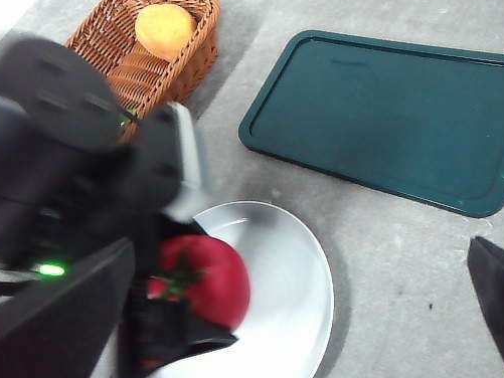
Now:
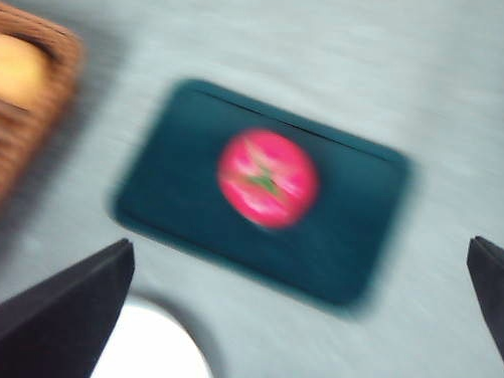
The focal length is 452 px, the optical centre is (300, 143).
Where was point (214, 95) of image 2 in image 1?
[330, 39]
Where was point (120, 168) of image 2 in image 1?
[249, 107]
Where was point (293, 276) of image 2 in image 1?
[413, 178]
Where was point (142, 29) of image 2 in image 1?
[269, 7]
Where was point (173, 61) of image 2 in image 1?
[294, 24]
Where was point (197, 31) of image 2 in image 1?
[315, 0]
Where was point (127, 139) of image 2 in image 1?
[255, 85]
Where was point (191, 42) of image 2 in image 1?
[310, 8]
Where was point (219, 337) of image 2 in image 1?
[339, 239]
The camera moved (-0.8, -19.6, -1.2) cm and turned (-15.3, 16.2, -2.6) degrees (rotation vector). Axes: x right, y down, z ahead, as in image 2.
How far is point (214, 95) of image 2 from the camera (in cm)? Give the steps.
In image 1: (330, 39)
Lens distortion: small
With the camera's turn undone = (330, 39) rotated by (15.3, -16.2, 2.6) degrees = (204, -106)
Shift in y = -106 - 95 = -201 px
Pixels from centre = -106 - 143 = -249 px
Depth = (focal length * move down - pixels from centre * move ahead) / shift = (452 * (-19.6) - (-249) * (-1.2)) / (-201) = (-8859.2 - 298.8) / (-201) = -9158 / (-201) = 45.6 cm
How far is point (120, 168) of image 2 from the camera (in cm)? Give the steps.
In image 1: (249, 107)
Lens distortion: small
With the camera's turn undone = (249, 107) rotated by (15.3, -16.2, 2.6) degrees = (108, -35)
Shift in y = -35 - 168 = -203 px
Pixels from centre = -35 - 143 = -178 px
Depth = (focal length * move down - pixels from centre * move ahead) / shift = (452 * (-19.6) - (-178) * (-1.2)) / (-203) = (-8859.2 - 213.6) / (-203) = -9072.8 / (-203) = 44.7 cm
